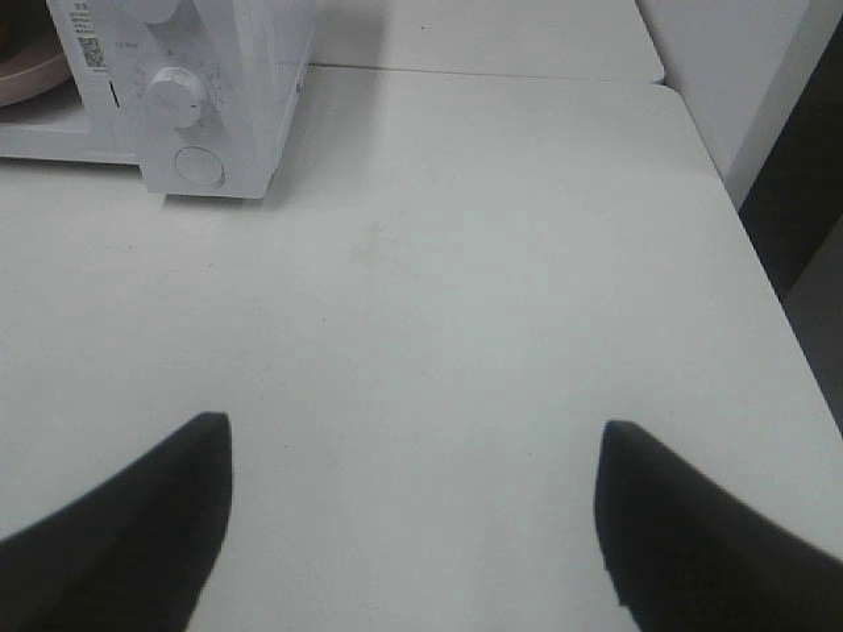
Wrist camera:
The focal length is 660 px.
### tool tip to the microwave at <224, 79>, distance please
Around 39.7 cm

